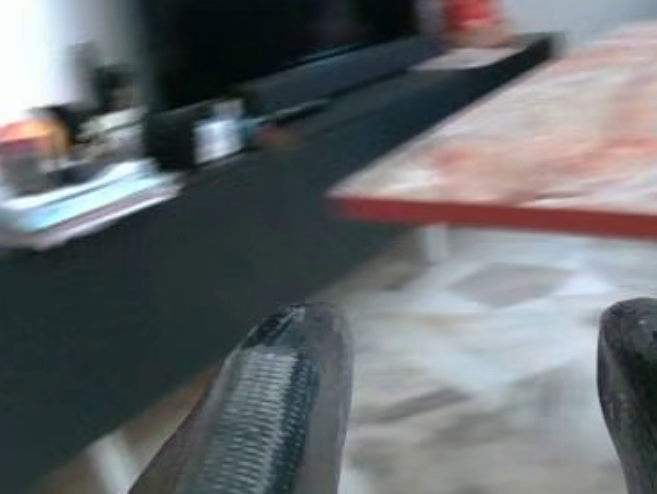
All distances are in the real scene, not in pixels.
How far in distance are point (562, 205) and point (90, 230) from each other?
0.808 m

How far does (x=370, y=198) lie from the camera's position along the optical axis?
50.3cm

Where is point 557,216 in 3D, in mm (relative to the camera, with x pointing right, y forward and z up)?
(135, 419, 18)

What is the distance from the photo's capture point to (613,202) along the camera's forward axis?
0.405 m

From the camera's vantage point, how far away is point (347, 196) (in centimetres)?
52.0

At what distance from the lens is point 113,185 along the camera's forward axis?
1.093 meters

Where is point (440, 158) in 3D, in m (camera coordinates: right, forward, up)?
(0.087, 0.559, 0.068)

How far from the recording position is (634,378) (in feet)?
0.268

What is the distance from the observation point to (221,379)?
0.075 metres

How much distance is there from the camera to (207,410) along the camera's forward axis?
0.070 metres

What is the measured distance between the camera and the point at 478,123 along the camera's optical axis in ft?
2.107

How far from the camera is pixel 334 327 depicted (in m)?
0.086

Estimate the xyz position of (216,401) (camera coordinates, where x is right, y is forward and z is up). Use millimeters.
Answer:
(-10, 70, -14)
